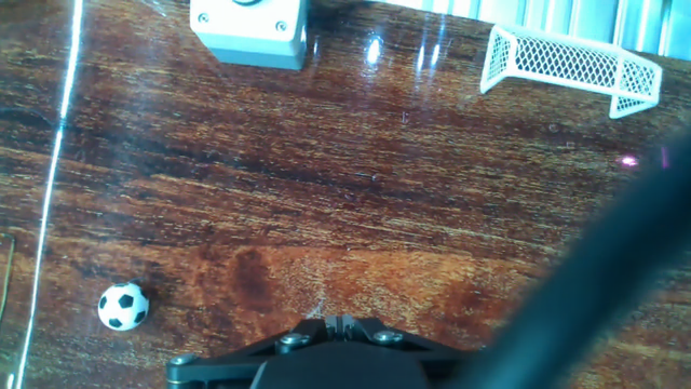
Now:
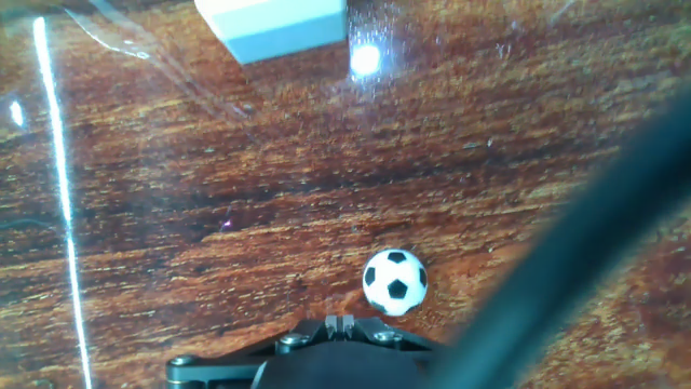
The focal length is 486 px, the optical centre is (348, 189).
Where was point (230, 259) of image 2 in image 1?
[166, 196]
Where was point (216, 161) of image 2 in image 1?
[179, 124]
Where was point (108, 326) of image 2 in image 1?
[66, 213]
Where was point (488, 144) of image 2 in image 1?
[373, 177]
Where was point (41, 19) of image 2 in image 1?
out of view
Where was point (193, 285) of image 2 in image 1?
[134, 205]
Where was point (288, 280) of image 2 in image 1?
[202, 223]
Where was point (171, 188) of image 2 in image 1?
[141, 132]
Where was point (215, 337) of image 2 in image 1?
[138, 245]
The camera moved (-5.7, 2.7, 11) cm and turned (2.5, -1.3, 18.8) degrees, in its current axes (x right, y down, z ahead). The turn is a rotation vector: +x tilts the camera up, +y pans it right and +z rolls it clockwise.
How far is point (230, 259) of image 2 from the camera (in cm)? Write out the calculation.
Same point in image 1: (166, 196)
Lens distortion: small
With the camera's turn undone = (166, 196) rotated by (-2.5, 1.3, -18.8) degrees = (193, 273)
Disparity in x = 193 - 230 = -37 px
Pixels from centre = 193 - 348 = -155 px
Depth = (focal length * move right - pixels from centre * move ahead) / disparity = (486 * (-5.7) - (-155) * 11) / (-37) = (-2770.2 - (-1705)) / (-37) = -1065.2 / (-37) = 28.8 cm
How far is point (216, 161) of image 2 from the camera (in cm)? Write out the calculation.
Same point in image 1: (179, 124)
Lens distortion: small
With the camera's turn undone = (179, 124) rotated by (-2.5, 1.3, -18.8) degrees = (183, 201)
Disparity in y = 201 - 161 = 40 px
Pixels from centre = 201 - 189 = 12 px
Depth = (focal length * move down - pixels from centre * move ahead) / disparity = (486 * 2.7 - 12 * 11) / 40 = (1312.2 - 132) / 40 = 1180.2 / 40 = 29.5 cm
